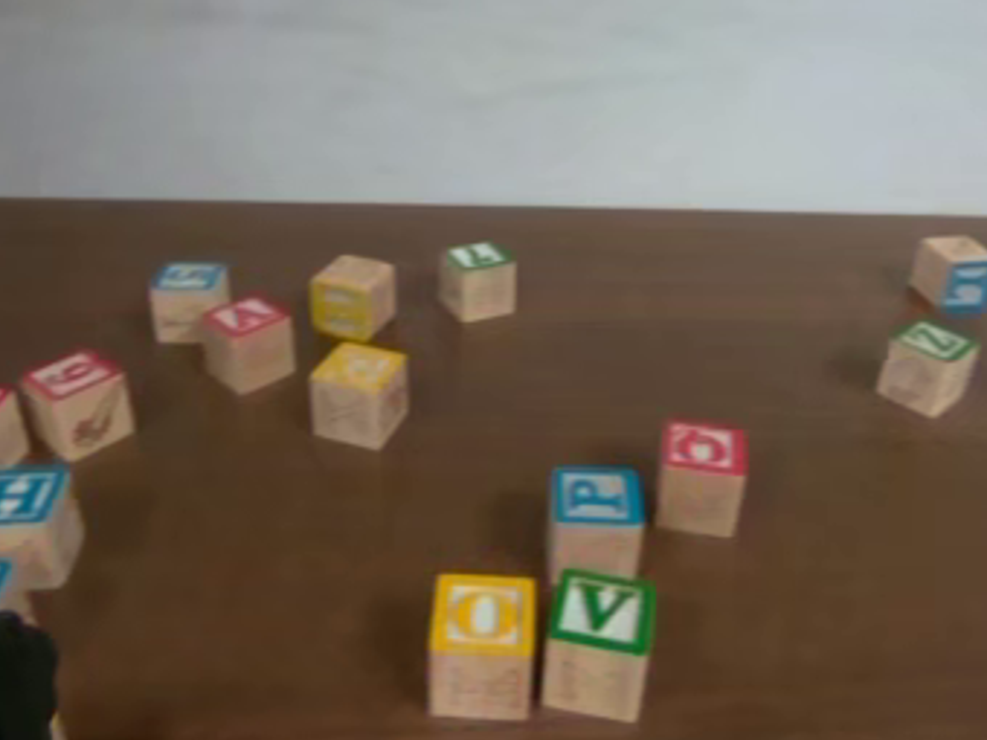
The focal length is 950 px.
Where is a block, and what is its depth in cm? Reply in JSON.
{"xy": [480, 645], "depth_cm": 27.3}
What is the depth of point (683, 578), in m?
0.341
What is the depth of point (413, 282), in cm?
53.1
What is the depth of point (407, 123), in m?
0.597
